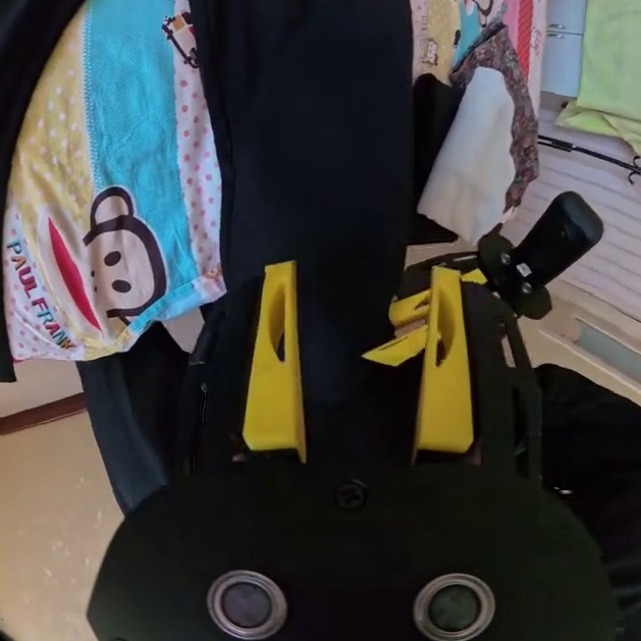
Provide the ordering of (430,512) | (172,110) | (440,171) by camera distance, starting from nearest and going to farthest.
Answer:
1. (430,512)
2. (172,110)
3. (440,171)

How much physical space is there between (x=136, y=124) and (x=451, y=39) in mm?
577

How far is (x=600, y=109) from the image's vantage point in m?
0.71

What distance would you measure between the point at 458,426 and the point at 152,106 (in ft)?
1.22

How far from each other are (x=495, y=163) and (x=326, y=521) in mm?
658

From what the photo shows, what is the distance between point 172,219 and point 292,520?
0.35 metres

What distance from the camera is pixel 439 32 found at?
322mm

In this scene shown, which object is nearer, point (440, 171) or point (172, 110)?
point (172, 110)

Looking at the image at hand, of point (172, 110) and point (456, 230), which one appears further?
point (456, 230)

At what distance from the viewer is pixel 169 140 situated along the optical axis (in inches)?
10.34

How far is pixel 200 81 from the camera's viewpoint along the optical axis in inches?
9.36

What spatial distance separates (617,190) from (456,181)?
1678 mm

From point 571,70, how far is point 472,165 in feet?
4.52

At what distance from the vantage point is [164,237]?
319 millimetres

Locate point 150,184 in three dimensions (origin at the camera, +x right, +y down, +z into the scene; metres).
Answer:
(-0.203, -0.145, 0.280)

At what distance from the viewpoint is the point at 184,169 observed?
0.965 ft

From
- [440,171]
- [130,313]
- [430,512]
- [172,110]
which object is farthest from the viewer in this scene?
[440,171]

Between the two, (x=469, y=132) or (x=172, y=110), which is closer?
(x=172, y=110)

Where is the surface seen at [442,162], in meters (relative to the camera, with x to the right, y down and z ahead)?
(0.228, -0.296, 0.456)

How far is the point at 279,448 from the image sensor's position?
0.227 ft

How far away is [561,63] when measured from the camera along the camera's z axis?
0.72 metres

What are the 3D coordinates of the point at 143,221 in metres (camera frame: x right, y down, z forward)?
(-0.215, -0.107, 0.296)

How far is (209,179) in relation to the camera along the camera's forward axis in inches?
12.44
